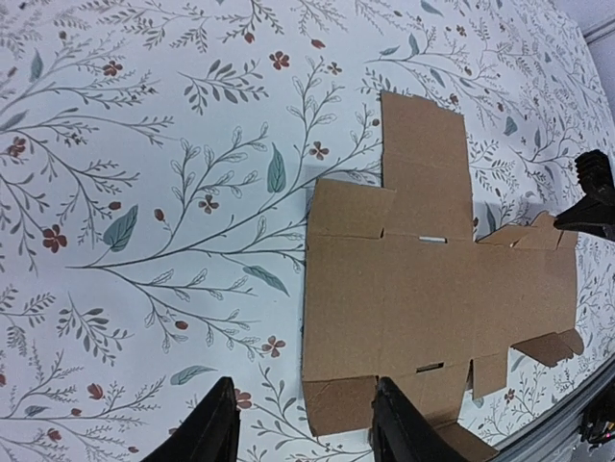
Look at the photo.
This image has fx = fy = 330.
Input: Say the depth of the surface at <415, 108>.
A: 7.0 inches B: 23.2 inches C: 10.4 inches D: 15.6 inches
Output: C
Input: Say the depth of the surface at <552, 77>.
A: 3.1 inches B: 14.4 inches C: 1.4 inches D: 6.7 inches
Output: B
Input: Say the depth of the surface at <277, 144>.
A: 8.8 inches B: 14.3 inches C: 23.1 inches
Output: A
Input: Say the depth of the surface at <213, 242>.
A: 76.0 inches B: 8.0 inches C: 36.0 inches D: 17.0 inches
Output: B
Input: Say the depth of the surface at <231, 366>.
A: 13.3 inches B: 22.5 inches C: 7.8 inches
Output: C
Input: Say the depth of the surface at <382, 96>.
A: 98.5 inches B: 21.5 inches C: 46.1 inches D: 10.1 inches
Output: D
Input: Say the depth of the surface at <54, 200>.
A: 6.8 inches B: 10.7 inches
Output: A
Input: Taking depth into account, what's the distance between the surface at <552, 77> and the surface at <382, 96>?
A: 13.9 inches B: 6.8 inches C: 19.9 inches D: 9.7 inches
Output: A
